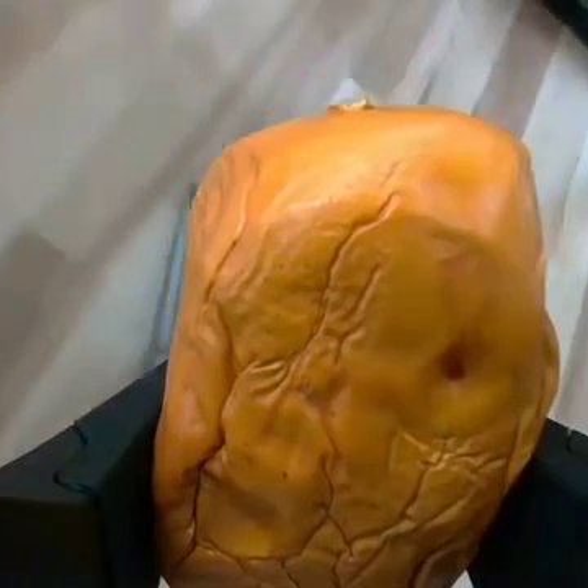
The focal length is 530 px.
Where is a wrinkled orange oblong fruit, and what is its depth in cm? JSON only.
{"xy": [355, 343], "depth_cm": 6.2}
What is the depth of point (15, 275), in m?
0.224
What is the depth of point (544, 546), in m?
0.064
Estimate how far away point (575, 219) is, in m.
0.382
